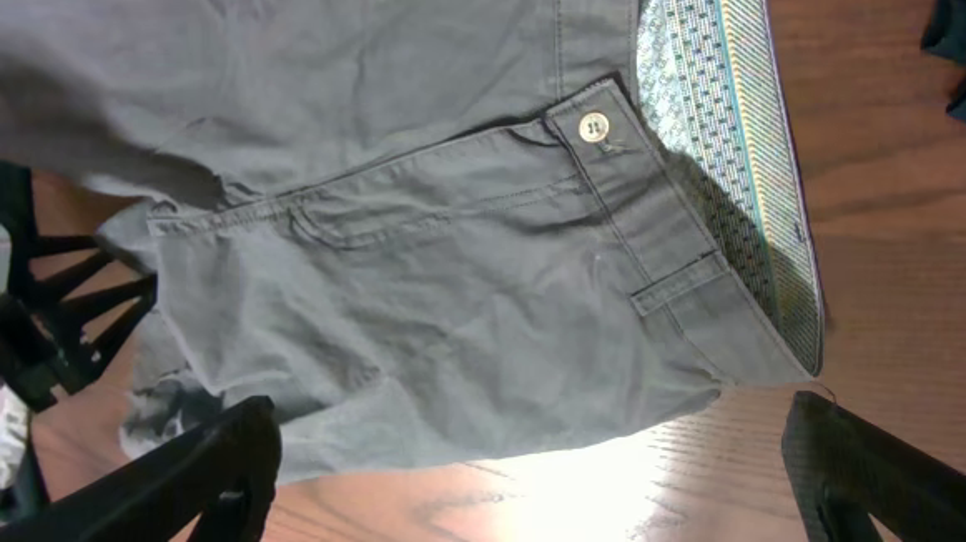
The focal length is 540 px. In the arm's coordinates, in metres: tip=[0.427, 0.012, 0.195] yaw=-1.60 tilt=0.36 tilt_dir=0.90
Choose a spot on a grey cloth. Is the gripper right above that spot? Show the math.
Grey cloth: pixel (444, 273)
Spot straight below the gripper: (638, 228)
Gap right in the image ≈ -0.115 m
Gap up in the image ≈ -0.036 m
Image right, in the arm's axes = (cos(yaw), sin(yaw)) = (cos(-1.60), sin(-1.60)) = (-0.029, -1.000)
Image up, in the arm's axes = (-sin(yaw), cos(yaw)) = (1.000, -0.029)
Move = gap right · image right + gap up · image up = -0.115 · (-0.029, -1.000) + (-0.036) · (1.000, -0.029) = (-0.033, 0.116) m
Target = tip + move = (0.427, 0.012) + (-0.033, 0.116) = (0.394, 0.128) m
Length of the move = √((-0.033)² + 0.116²) = 0.121 m
Lined up (within 0.02 m)? 0.121 ≥ 0.02, so no
